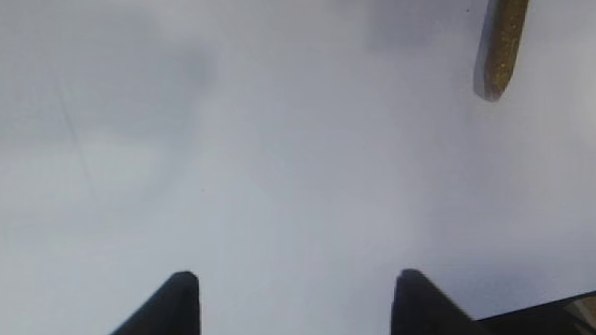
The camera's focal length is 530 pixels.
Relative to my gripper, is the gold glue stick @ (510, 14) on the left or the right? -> To line up with the gold glue stick @ (510, 14), the gripper must shift right.
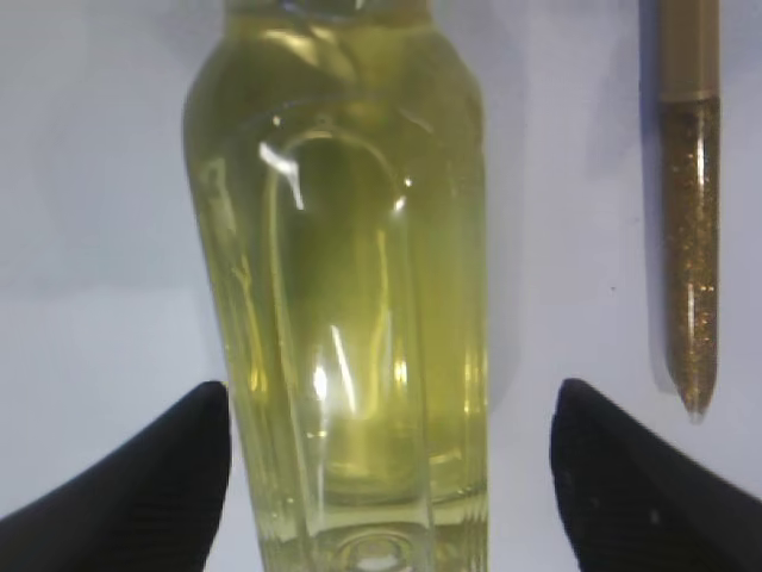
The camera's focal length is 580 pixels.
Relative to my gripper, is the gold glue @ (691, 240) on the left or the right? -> To line up with the gold glue @ (691, 240), the gripper must shift right.
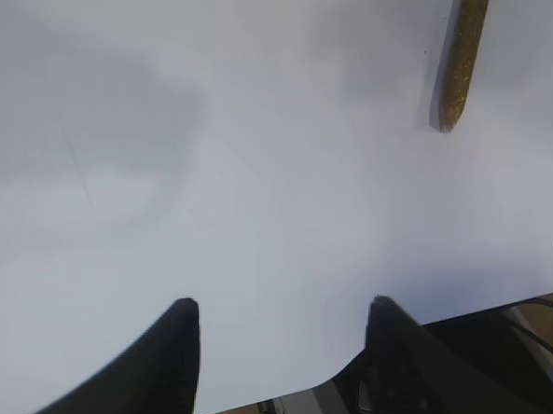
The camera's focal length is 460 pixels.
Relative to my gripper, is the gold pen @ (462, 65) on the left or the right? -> To line up with the gold pen @ (462, 65), the gripper must shift right.
